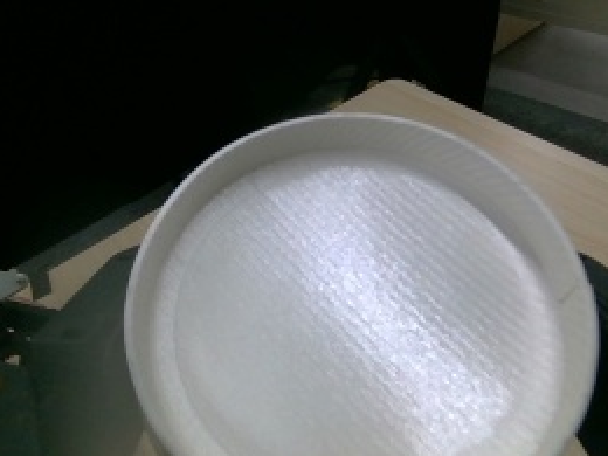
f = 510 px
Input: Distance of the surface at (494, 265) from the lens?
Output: 7.8 centimeters.
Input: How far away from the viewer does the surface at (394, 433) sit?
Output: 6.6 centimeters.
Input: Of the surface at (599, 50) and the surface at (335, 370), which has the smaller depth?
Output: The surface at (335, 370).
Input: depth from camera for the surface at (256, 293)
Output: 7.7 centimeters.
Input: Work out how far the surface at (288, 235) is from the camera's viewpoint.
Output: 8.2 centimeters.
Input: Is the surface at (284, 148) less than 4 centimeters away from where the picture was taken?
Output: No.
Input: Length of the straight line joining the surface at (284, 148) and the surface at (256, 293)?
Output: 2.6 centimeters.
